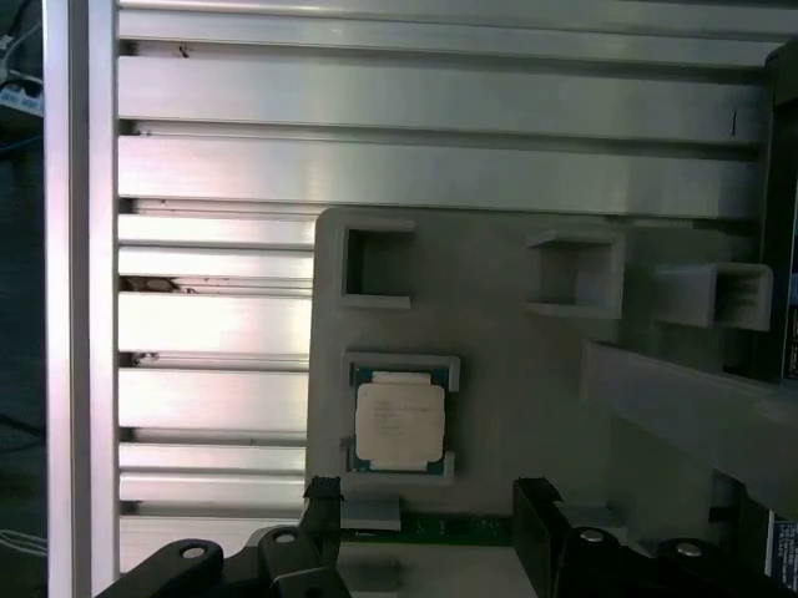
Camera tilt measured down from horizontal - 88 deg
